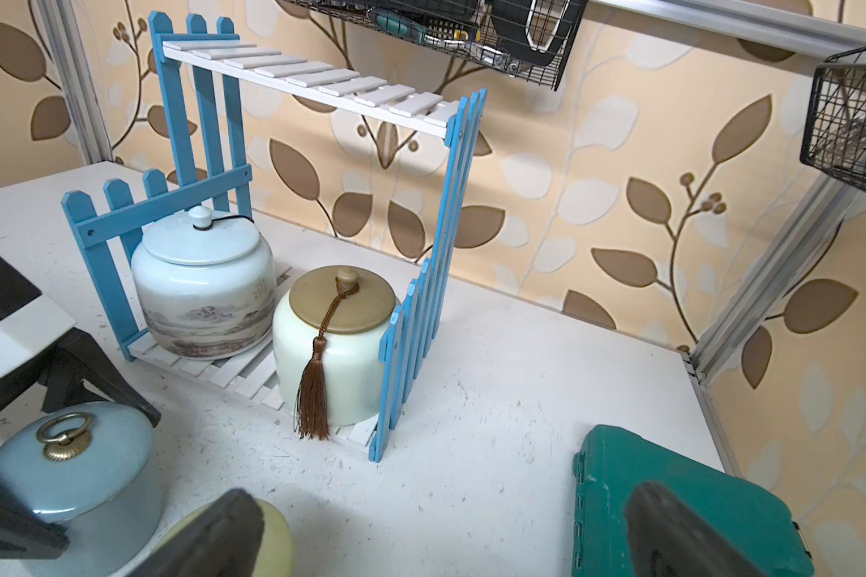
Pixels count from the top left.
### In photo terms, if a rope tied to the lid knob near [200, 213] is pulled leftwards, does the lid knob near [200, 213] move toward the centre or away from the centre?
away from the centre

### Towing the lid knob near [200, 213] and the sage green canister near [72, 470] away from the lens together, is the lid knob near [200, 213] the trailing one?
no

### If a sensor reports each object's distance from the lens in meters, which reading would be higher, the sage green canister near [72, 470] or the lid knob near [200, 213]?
the lid knob

